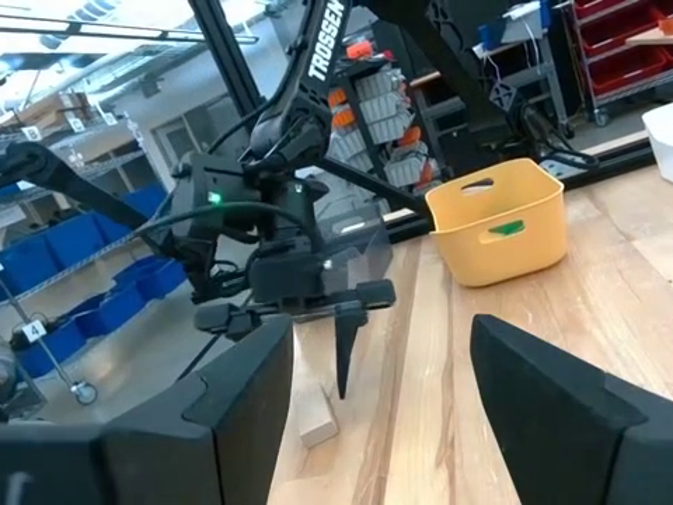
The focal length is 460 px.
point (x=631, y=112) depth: 138 in
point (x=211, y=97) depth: 179 in
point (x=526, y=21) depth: 143 in
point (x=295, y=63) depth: 18 in
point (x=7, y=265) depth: 117 in
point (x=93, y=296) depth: 133 in
